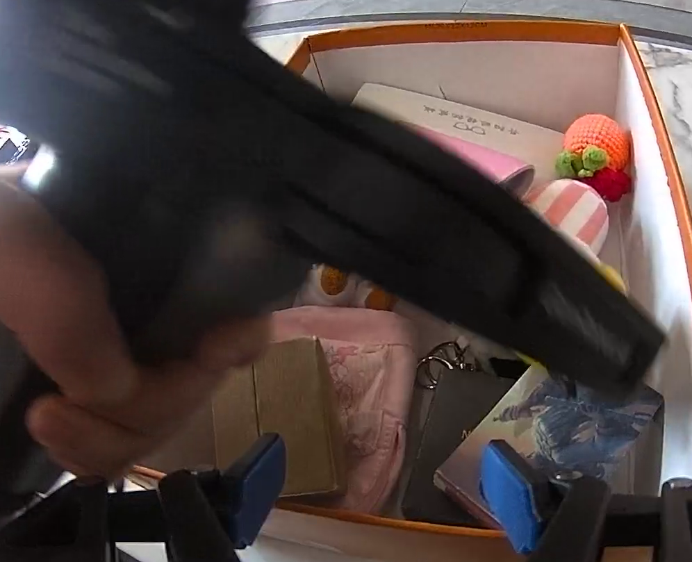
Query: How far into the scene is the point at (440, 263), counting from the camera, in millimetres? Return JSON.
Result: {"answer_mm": 77}
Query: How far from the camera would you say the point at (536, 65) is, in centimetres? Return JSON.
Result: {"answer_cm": 30.2}
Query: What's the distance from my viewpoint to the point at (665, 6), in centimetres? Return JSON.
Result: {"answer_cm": 122.5}
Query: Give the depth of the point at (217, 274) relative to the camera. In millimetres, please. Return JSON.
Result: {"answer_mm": 91}
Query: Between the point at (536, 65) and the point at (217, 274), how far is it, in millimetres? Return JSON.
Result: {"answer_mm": 292}
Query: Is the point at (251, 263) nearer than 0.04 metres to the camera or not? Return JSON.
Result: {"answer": false}
